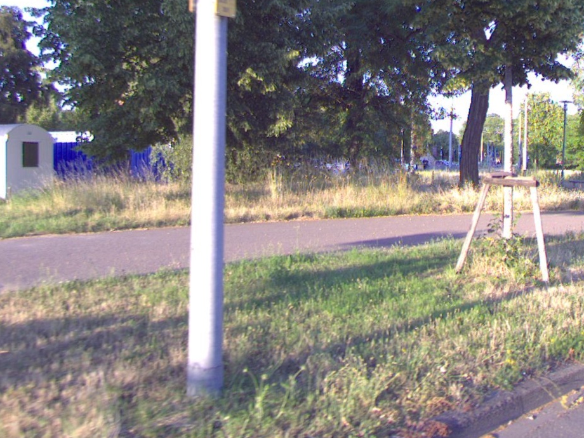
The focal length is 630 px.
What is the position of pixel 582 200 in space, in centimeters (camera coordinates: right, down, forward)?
(838, -47, 1746)

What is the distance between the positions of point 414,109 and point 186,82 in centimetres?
1391

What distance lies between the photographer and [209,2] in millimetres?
3635

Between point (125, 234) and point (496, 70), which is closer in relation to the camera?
point (496, 70)

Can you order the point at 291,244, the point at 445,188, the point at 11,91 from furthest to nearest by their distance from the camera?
the point at 11,91
the point at 445,188
the point at 291,244

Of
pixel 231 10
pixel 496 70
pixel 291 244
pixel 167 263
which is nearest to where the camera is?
pixel 231 10

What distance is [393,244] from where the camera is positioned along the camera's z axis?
10454mm

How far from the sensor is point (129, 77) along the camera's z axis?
13052 mm

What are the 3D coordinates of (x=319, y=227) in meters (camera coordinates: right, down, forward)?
(0.56, 0.16, 12.26)

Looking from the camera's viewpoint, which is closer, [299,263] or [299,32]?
[299,263]

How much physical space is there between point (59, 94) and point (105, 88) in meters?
0.98

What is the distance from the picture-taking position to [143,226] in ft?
39.0

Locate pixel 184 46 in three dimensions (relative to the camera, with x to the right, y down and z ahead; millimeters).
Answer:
(-2059, -3199, 12182)

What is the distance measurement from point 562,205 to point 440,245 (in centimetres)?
904

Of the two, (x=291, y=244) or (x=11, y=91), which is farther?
(x=11, y=91)

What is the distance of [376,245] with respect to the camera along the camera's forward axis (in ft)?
33.9

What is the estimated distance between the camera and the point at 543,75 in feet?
24.6

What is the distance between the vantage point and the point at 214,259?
900 centimetres

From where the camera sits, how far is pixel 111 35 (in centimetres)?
1318

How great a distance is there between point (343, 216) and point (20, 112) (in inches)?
2526

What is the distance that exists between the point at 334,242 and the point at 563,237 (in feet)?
14.0

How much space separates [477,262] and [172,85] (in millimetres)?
7592

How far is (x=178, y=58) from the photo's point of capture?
13.8 m
